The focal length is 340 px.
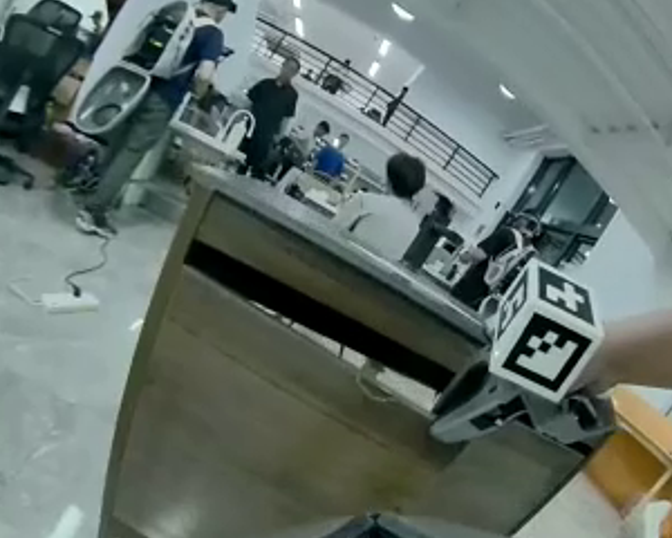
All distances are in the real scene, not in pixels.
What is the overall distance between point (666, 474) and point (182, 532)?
345.8 centimetres

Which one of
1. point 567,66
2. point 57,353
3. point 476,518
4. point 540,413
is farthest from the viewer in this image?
point 567,66

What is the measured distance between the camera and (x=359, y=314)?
1.253ft

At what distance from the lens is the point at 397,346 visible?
0.397 metres

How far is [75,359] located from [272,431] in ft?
3.107

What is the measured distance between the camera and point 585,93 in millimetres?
2540

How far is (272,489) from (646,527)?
8.594 feet

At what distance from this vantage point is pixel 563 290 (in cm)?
23.1

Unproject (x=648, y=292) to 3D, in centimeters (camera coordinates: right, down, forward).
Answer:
(389.7, 8.6, 329.1)

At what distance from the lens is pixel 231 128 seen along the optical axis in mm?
2819

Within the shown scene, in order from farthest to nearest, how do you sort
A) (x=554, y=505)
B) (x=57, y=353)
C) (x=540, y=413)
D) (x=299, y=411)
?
(x=554, y=505) → (x=57, y=353) → (x=299, y=411) → (x=540, y=413)

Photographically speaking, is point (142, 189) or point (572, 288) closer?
point (572, 288)

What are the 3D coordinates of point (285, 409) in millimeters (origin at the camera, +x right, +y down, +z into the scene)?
(-66, 172, 397)

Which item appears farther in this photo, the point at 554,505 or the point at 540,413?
the point at 554,505

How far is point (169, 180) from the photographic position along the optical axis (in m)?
3.036

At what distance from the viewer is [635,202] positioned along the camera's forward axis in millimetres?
3118

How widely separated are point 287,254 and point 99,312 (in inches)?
50.45

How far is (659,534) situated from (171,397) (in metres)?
2.974

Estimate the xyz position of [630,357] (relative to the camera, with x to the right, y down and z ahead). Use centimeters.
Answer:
(24.6, 6.2, 21.7)

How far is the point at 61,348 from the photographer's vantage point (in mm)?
956

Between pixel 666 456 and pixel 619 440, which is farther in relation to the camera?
pixel 619 440

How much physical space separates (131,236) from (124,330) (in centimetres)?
116.1

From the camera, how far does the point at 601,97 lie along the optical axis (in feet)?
7.979
